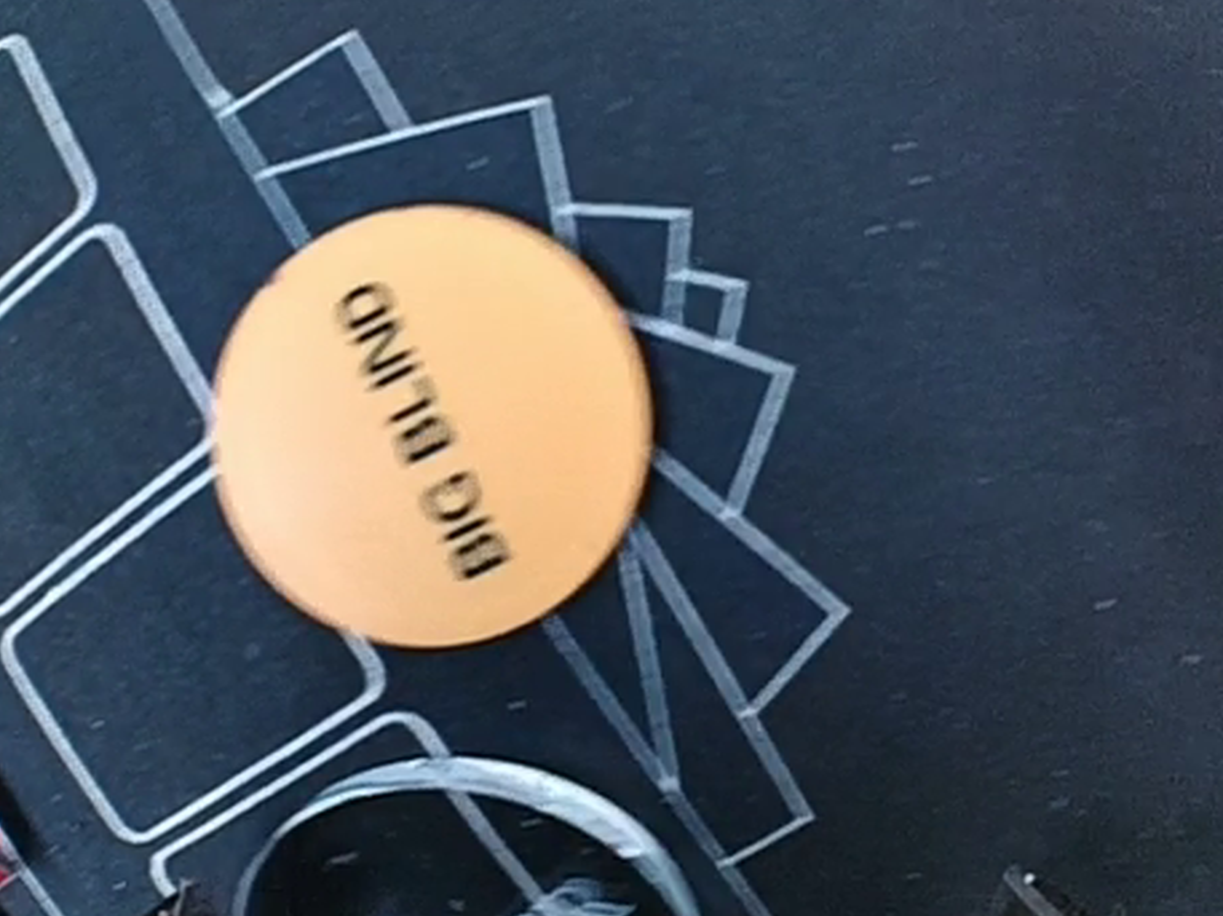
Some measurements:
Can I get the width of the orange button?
About 5.0 cm.

